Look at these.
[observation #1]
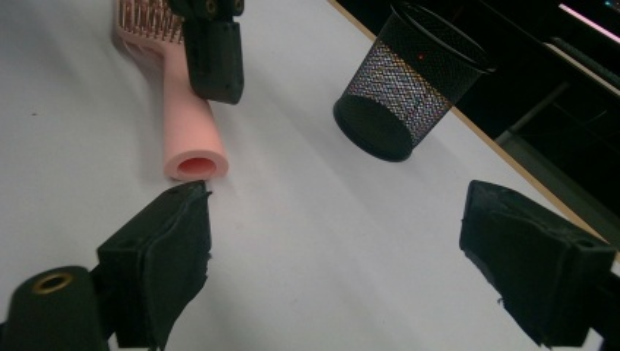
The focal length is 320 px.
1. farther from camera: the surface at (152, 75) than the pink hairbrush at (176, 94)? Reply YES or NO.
YES
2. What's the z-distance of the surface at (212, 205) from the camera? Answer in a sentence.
That's 166 mm.
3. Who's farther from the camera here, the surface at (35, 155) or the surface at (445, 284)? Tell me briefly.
Probably the surface at (445, 284).
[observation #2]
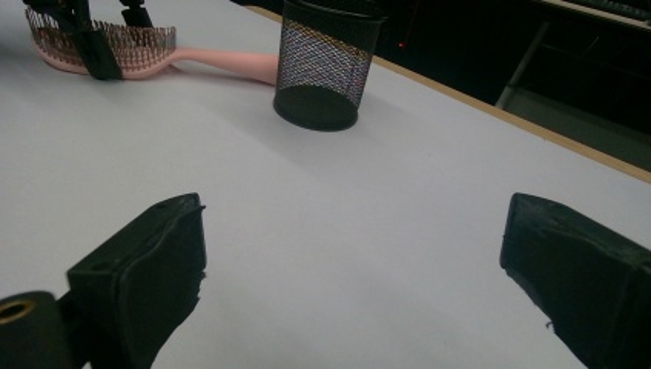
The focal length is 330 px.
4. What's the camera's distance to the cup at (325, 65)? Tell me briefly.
Roughly 268 mm from the viewpoint.
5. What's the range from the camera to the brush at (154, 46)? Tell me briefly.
Looks like 317 mm.
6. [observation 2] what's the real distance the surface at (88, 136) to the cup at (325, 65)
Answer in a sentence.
It comes to 181 mm.
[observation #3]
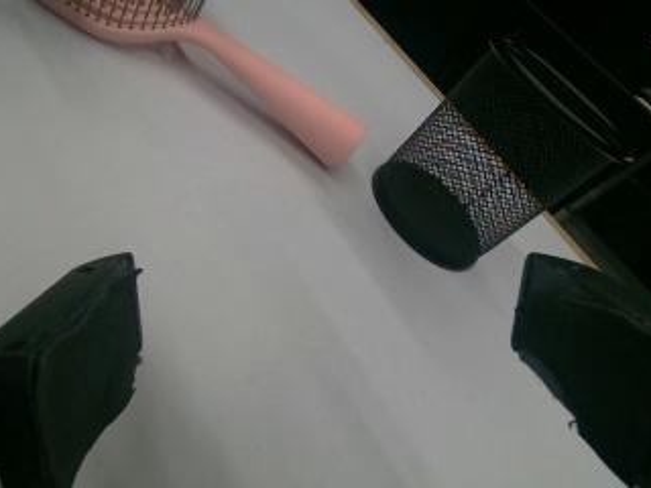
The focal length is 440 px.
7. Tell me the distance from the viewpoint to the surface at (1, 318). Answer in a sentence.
The camera is 110 mm from the surface at (1, 318).
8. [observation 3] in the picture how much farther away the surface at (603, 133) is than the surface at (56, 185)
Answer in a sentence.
The surface at (603, 133) is 91 mm farther back.
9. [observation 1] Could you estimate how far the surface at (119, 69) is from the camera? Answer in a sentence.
It's 201 mm away.
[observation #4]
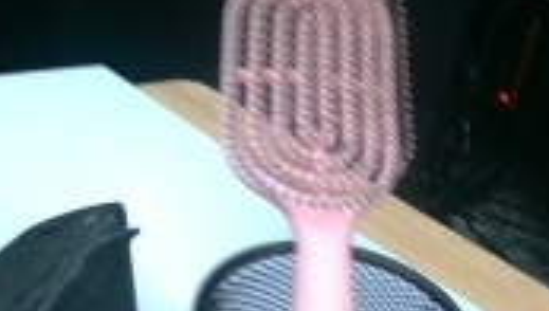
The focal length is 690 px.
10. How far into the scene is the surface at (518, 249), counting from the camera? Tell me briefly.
1833 mm or so.
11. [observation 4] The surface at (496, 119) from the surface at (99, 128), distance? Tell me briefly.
Around 1631 mm.
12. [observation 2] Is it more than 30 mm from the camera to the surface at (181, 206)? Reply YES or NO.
YES
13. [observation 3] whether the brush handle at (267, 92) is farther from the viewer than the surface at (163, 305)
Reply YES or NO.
YES
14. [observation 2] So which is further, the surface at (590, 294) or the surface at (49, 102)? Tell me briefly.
The surface at (49, 102), by depth.
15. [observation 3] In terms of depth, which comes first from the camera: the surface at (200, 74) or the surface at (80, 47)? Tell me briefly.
The surface at (80, 47), I think.
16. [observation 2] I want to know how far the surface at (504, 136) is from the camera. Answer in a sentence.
The surface at (504, 136) sits about 363 mm away.
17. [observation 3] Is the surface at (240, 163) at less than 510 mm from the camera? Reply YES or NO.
YES
